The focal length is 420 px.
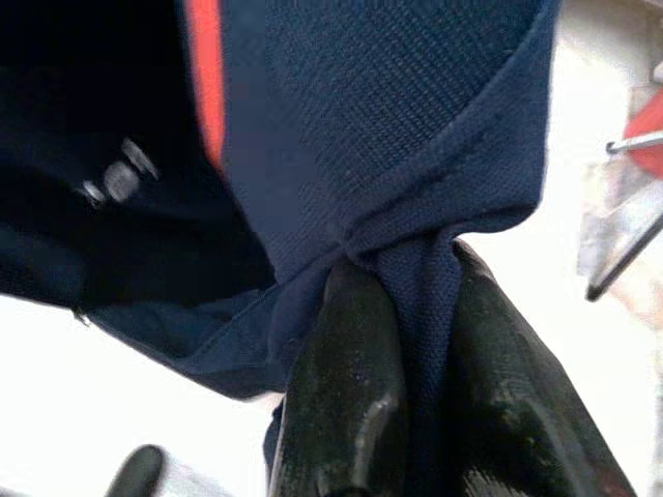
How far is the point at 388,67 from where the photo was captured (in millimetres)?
66

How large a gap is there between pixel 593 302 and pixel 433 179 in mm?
948

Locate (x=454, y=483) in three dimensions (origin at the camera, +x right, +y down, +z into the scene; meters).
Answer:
(0.016, 0.032, 0.056)

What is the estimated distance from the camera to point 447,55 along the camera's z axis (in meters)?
0.06

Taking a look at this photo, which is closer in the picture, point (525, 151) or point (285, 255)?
point (525, 151)

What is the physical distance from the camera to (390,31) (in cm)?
6.5

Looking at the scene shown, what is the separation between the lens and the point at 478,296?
64 mm

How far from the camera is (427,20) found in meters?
0.06

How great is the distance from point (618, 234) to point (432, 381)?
1.05 meters

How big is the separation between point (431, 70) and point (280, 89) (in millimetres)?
32

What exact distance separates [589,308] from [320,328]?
0.95 m

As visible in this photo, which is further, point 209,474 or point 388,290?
point 209,474

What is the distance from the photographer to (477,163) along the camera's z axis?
0.06 meters

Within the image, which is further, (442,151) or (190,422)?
(190,422)

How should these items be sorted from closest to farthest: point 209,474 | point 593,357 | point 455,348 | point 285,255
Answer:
1. point 455,348
2. point 285,255
3. point 209,474
4. point 593,357

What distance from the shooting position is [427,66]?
0.06 metres

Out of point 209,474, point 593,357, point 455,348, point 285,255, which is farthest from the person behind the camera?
point 593,357

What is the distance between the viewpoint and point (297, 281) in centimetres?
10.8

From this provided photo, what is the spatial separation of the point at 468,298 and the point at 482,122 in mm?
27

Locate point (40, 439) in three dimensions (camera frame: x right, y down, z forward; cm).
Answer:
(-45.6, 30.8, 64.8)

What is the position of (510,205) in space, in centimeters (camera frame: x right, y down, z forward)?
(2.8, -0.6, 6.7)

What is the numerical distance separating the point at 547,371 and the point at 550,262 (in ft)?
3.02

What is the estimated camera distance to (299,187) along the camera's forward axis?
0.09 meters
